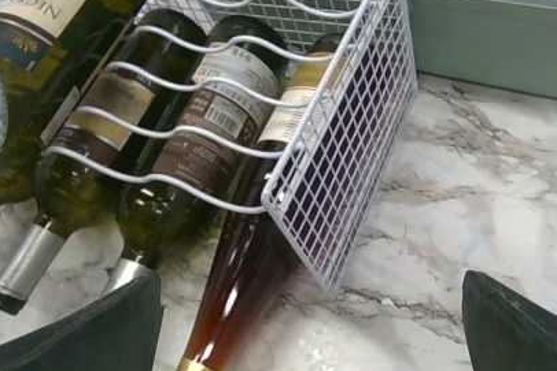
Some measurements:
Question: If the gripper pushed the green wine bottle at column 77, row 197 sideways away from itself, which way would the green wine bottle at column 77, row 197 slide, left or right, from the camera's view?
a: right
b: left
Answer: b: left

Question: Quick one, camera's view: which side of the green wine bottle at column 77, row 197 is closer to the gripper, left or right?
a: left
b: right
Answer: b: right

